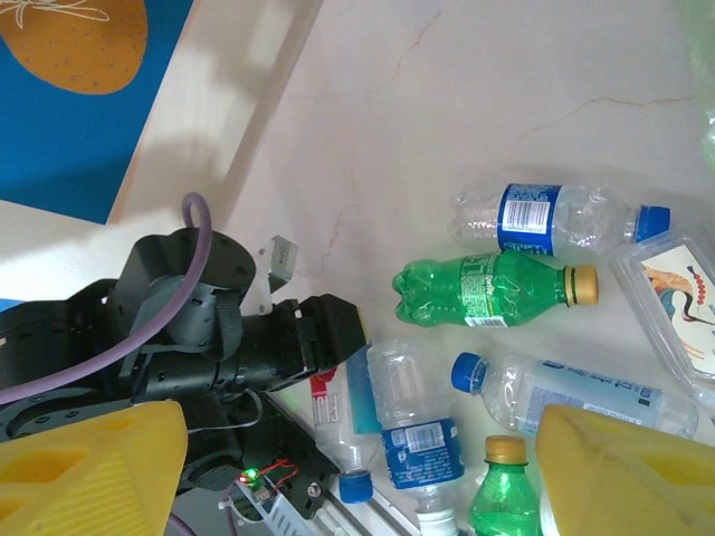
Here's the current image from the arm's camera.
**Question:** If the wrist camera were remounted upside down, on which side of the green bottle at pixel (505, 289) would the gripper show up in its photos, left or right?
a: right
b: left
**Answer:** a

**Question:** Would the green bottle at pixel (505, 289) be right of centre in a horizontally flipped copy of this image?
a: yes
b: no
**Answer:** b

